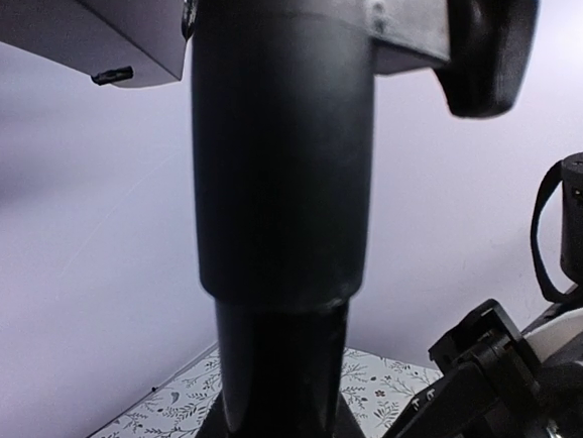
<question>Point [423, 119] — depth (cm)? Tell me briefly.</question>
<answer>53.0 centimeters.</answer>
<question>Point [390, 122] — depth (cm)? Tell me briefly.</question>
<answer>55.5 centimeters.</answer>
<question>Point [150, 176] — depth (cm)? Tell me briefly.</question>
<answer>46.5 centimeters.</answer>
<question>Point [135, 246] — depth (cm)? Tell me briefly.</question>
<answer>45.6 centimeters.</answer>
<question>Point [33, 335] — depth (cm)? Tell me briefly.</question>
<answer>31.4 centimeters.</answer>
